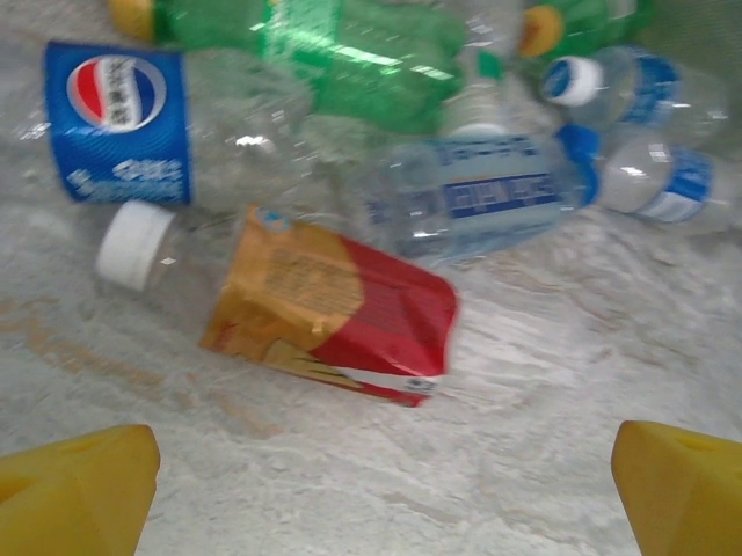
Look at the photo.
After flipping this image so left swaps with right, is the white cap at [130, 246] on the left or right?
Right.
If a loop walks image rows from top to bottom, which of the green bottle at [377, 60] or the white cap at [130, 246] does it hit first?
The green bottle.
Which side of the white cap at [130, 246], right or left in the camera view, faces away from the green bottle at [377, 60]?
Left.
